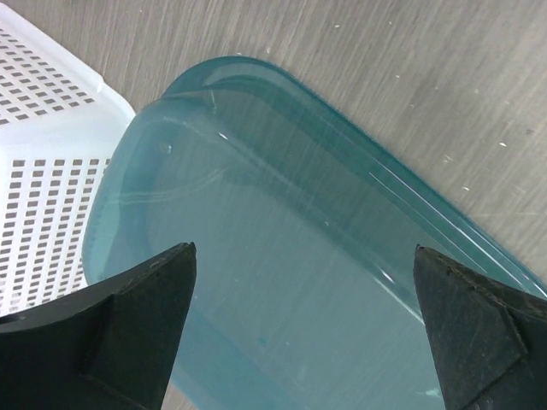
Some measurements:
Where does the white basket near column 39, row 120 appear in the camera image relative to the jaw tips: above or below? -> Above.
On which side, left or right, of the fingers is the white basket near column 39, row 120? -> Left.
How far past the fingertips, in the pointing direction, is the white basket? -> Around 15.5 cm.
